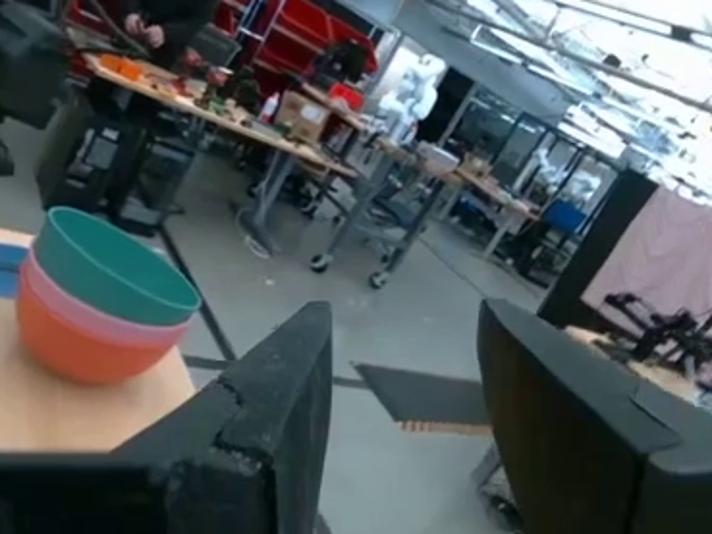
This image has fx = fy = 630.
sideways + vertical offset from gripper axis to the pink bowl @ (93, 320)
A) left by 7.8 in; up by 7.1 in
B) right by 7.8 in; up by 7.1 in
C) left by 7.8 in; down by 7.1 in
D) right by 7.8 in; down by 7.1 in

C)

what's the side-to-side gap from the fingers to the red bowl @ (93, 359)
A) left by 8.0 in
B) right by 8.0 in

A)

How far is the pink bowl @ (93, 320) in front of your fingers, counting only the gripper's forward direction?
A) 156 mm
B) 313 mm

B)

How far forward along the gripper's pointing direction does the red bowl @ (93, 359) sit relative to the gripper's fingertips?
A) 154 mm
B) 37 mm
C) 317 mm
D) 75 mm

C)

